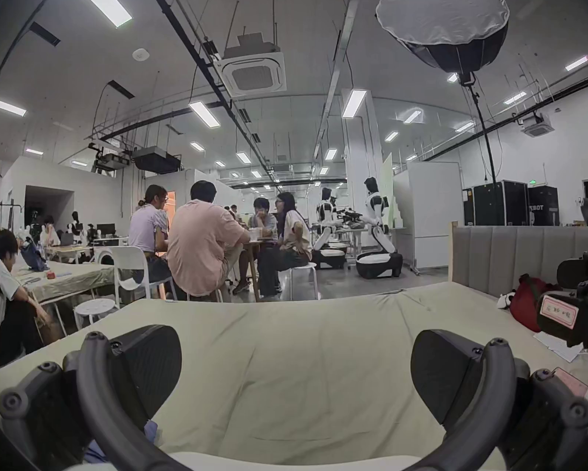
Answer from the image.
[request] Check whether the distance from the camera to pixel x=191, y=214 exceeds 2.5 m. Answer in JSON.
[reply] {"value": false}
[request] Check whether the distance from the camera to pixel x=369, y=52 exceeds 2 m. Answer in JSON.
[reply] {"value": true}
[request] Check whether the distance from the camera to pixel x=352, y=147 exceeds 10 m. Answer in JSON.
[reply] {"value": false}
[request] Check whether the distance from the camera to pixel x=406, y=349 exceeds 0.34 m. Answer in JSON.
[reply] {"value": true}
